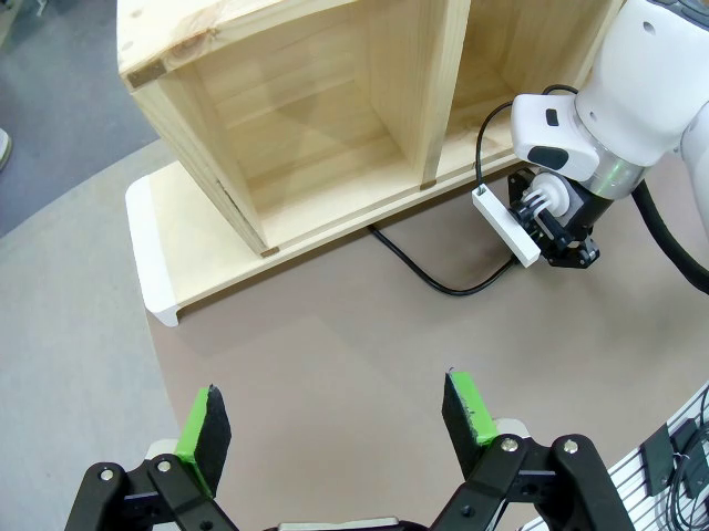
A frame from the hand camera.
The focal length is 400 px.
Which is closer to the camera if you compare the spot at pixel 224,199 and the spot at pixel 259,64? The spot at pixel 224,199
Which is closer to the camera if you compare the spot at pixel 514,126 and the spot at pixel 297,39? The spot at pixel 514,126
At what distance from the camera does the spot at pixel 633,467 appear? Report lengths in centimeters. 49.4 centimeters
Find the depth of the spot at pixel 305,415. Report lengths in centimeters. 43.6 centimeters
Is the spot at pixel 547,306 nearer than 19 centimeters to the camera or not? No
